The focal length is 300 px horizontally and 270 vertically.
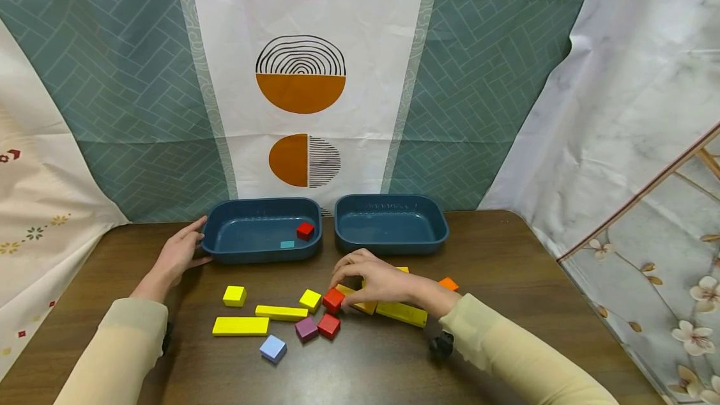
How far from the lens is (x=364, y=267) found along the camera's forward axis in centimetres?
50.9

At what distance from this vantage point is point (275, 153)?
0.617 metres

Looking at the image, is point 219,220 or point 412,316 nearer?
point 412,316

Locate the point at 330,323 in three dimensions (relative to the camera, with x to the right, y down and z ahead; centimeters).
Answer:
(-5.1, 22.7, 51.5)

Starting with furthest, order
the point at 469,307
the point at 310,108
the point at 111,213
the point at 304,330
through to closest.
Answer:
the point at 111,213 > the point at 310,108 > the point at 304,330 > the point at 469,307

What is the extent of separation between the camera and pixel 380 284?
49.3cm

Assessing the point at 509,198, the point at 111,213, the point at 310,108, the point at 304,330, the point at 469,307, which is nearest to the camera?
the point at 469,307

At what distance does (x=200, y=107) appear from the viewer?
0.499 m

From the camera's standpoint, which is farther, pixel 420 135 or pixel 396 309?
pixel 420 135

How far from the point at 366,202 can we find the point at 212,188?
356mm

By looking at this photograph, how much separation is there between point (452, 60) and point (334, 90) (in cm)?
21.1

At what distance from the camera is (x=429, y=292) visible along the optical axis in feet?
1.524

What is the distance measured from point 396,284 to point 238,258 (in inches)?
13.26

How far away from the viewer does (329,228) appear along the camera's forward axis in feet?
2.375

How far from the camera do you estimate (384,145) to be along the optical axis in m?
0.635

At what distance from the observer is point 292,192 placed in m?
0.692

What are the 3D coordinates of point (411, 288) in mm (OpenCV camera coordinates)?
(79, 147, 474)

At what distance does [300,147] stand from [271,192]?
0.147 meters

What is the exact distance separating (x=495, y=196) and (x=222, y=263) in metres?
0.664

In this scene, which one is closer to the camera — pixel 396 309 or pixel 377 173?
pixel 396 309

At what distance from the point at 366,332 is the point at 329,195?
329 mm

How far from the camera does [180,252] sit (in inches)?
20.36

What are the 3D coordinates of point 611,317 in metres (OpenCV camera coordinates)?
(0.453, 0.230, 0.574)
